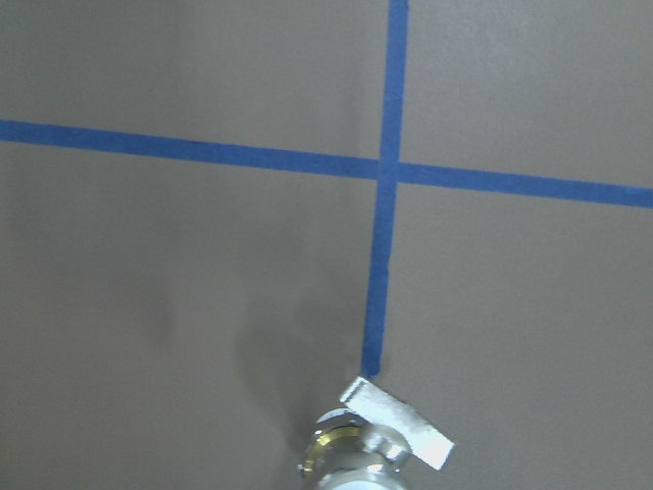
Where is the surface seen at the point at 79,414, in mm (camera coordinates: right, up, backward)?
(-121, -82, -231)

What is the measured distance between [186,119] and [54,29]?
7.7 centimetres

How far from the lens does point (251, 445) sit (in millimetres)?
235

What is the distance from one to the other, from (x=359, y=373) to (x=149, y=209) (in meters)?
0.13

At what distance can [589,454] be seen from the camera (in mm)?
242

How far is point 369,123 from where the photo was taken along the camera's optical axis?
23.5 cm

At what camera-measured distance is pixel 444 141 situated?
23.7cm

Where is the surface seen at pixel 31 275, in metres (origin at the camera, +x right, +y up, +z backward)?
(-0.143, -0.014, -0.229)

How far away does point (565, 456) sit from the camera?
0.792ft

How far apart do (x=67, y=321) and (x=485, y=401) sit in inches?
8.30

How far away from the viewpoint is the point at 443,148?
237 millimetres

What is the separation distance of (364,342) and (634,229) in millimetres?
150

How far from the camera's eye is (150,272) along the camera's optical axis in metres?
0.23

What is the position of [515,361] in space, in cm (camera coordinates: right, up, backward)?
(9.6, -5.8, -24.0)

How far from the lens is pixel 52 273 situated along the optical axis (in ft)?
0.75

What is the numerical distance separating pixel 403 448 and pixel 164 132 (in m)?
0.18

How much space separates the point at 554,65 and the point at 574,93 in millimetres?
17

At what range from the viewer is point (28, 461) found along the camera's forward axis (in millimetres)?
230
